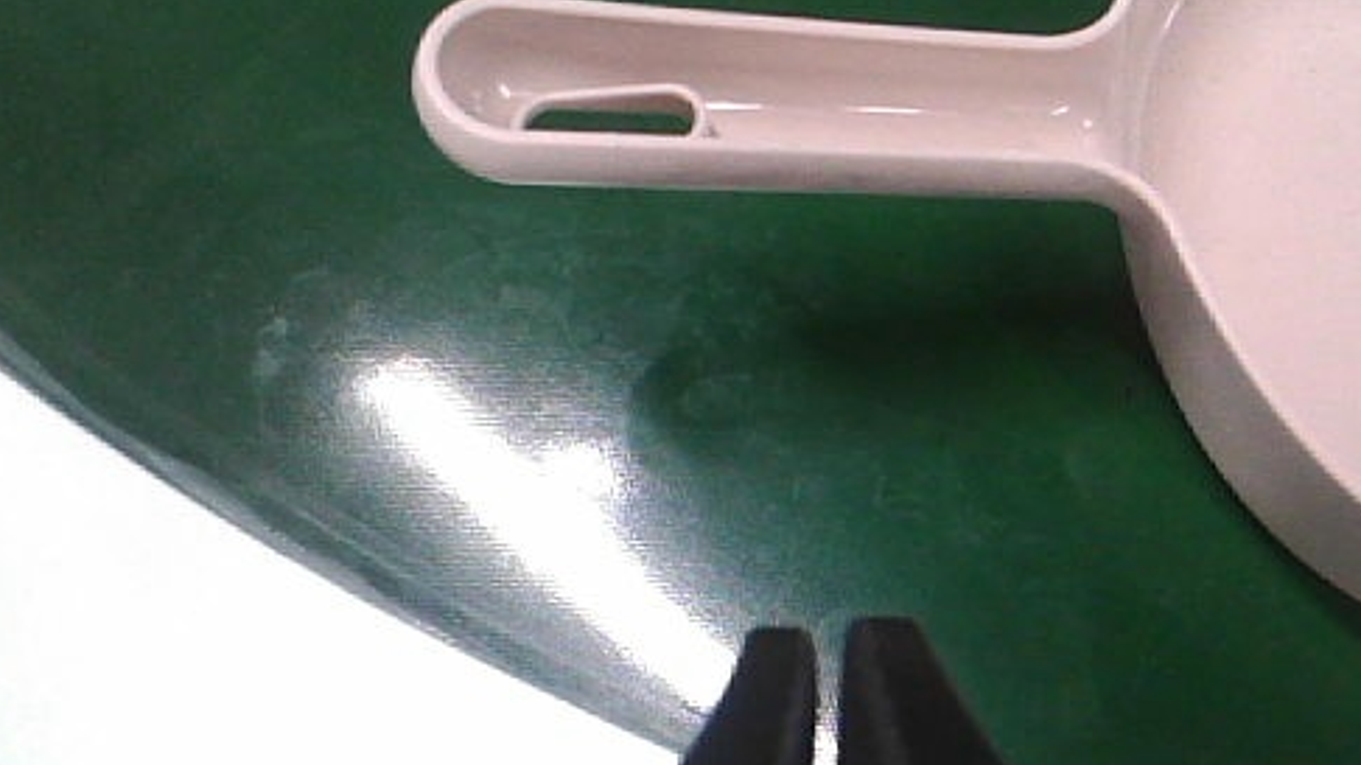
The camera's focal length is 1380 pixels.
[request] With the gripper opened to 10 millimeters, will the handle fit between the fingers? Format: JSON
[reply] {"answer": false}
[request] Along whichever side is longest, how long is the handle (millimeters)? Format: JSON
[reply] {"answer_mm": 119}
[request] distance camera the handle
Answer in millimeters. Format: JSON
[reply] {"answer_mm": 237}
